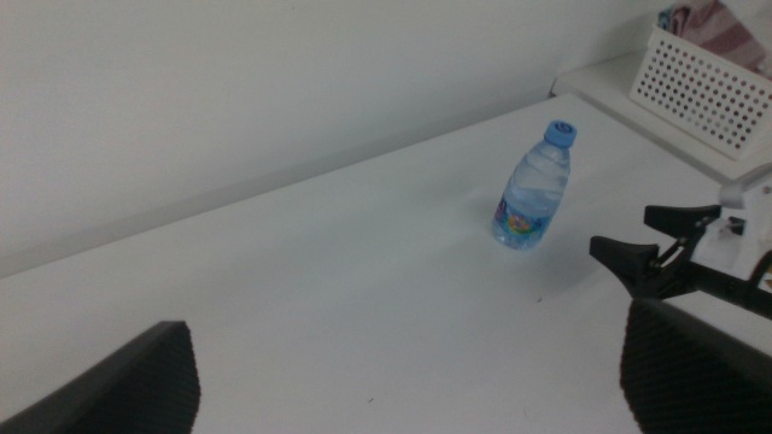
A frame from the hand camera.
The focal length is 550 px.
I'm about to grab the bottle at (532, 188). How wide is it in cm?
Just about 6.2 cm.
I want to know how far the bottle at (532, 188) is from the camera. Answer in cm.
The depth is 61.0 cm.
